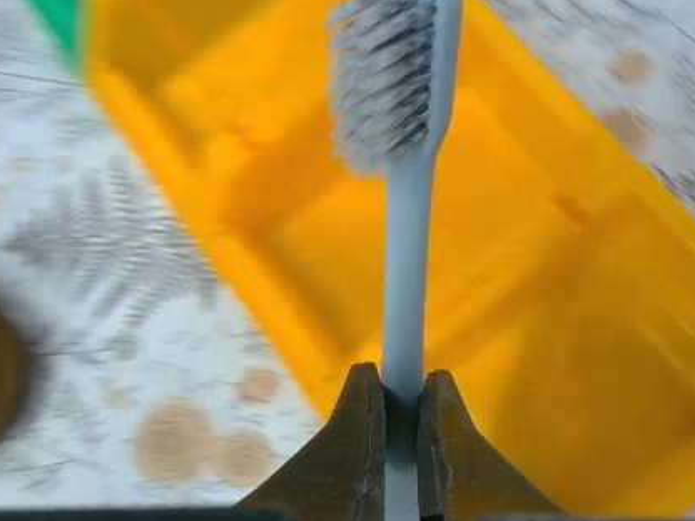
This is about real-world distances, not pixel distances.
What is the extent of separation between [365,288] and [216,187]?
0.309 ft

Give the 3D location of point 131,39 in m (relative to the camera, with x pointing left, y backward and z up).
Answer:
(0.115, -0.405, 0.118)

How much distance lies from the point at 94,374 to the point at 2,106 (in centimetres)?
18.7

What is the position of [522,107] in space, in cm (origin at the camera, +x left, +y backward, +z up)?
(-8.4, -34.3, 7.3)

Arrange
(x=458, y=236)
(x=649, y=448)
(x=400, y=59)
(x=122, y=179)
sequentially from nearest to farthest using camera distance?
(x=400, y=59) → (x=649, y=448) → (x=458, y=236) → (x=122, y=179)

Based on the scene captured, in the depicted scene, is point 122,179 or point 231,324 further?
point 122,179

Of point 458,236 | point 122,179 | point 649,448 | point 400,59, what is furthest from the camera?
point 122,179

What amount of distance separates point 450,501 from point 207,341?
33.3cm

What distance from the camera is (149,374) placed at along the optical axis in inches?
15.86

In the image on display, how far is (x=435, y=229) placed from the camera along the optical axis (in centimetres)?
38.5

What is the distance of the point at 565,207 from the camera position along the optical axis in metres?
0.29

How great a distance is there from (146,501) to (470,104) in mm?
275

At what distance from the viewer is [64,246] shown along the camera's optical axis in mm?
437

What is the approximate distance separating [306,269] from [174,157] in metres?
0.09

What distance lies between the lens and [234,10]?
433 millimetres

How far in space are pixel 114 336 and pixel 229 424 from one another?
0.282 feet

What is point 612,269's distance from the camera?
35.3 centimetres

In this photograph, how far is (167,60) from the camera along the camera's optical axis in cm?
43.1

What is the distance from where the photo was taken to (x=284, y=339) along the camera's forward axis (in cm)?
34.6

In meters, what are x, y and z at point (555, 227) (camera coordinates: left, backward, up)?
(-0.086, -0.294, 0.013)

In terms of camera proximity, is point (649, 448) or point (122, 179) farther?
point (122, 179)

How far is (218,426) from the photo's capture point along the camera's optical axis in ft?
1.27

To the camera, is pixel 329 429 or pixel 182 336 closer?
pixel 329 429
